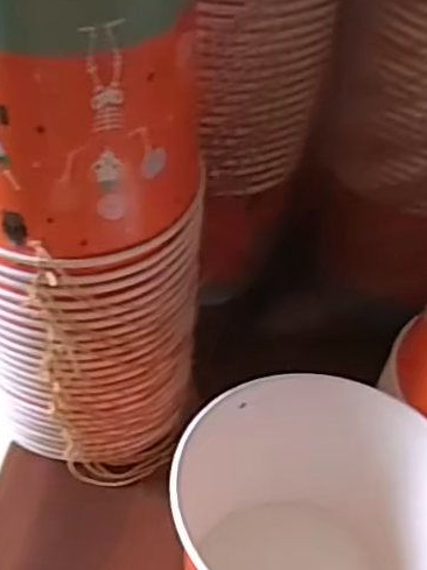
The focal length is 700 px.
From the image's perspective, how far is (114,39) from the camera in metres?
0.323

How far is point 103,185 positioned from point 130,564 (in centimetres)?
25.7

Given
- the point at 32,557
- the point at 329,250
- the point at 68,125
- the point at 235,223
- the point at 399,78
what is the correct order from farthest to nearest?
the point at 329,250 > the point at 235,223 > the point at 399,78 > the point at 32,557 > the point at 68,125

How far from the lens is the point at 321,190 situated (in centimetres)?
65.6

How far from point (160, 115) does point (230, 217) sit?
0.720 feet

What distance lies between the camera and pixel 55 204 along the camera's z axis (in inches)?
14.39

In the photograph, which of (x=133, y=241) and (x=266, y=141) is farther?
(x=266, y=141)

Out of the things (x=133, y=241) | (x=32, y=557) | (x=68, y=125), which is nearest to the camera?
(x=68, y=125)

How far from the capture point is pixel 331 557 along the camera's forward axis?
47.2 cm

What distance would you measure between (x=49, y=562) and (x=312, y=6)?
407mm

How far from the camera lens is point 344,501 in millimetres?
490

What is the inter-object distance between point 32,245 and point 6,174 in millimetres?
38

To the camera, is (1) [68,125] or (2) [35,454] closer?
(1) [68,125]

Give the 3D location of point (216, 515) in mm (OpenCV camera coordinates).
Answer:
(2, 166, 488)

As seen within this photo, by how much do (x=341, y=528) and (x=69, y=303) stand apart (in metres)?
0.249

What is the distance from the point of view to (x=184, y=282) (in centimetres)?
47.0

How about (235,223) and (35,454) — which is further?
(235,223)

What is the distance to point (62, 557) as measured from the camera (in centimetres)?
45.5

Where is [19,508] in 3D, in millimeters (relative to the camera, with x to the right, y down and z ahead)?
(-140, 160, 478)

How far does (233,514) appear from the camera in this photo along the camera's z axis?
19.27 inches

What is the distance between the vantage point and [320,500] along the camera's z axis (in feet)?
1.618

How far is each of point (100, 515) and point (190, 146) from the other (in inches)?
10.29

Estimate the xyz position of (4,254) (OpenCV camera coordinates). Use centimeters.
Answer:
(-11.6, -1.6, 38.9)
